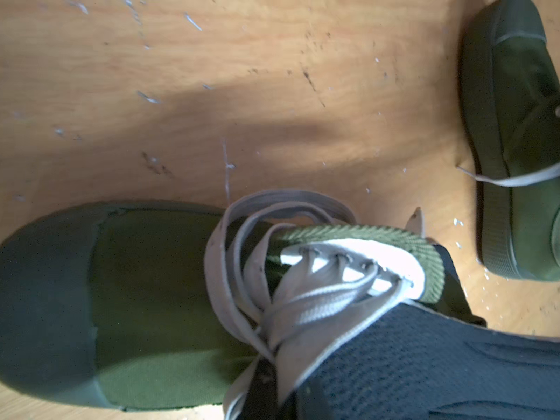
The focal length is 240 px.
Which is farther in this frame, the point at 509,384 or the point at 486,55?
the point at 486,55

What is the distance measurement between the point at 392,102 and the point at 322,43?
7.9cm

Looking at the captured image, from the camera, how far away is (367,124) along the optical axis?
0.196m

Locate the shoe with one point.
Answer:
(154, 298)

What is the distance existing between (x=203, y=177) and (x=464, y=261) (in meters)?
0.291

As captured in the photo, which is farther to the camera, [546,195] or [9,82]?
[546,195]

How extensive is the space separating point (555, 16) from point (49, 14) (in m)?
0.546

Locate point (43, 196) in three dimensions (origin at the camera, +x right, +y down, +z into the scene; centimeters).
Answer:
(-11.6, -0.6, 11.4)

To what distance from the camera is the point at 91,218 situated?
115 mm

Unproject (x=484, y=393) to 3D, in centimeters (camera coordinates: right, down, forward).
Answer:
(7.9, 6.6, 9.1)

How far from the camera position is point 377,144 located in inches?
7.96

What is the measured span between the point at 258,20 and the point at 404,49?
5.36 inches

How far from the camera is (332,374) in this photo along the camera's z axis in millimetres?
70

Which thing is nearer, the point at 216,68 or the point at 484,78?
the point at 216,68

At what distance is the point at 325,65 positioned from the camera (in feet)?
0.579

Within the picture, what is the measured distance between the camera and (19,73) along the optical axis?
10.8cm

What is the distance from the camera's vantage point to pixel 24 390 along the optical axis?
9.8cm

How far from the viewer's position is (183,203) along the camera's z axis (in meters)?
0.135
